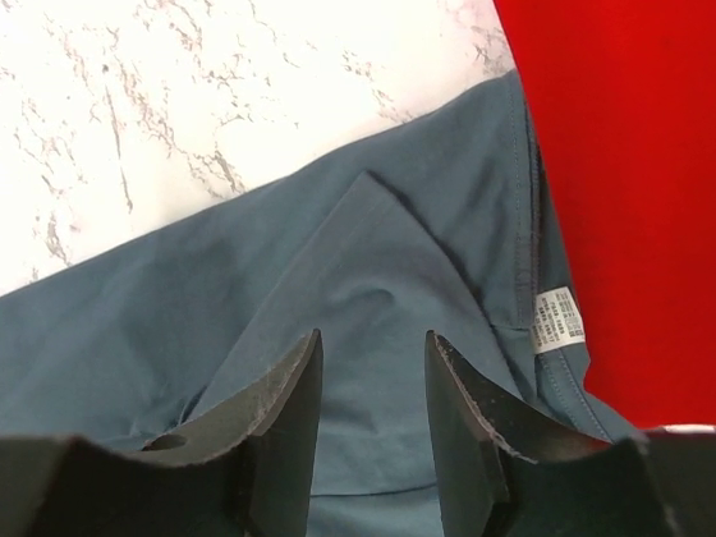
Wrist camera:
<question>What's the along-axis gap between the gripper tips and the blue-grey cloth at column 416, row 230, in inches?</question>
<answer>Depth-wise, along the approach, the blue-grey cloth at column 416, row 230 lies in front of the fingers by 3.6 inches.</answer>
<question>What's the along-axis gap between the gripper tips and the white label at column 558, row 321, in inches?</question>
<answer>Depth-wise, along the approach, the white label at column 558, row 321 lies in front of the fingers by 2.1 inches.</answer>
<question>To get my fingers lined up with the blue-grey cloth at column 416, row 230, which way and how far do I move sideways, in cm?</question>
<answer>The sideways correction needed to align the end effector with the blue-grey cloth at column 416, row 230 is 2.1 centimetres right.</answer>
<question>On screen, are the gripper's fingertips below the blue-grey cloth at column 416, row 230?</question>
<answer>Yes.</answer>
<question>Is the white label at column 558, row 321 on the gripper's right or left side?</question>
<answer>To grasp the white label at column 558, row 321, the jaws have to slide right.</answer>
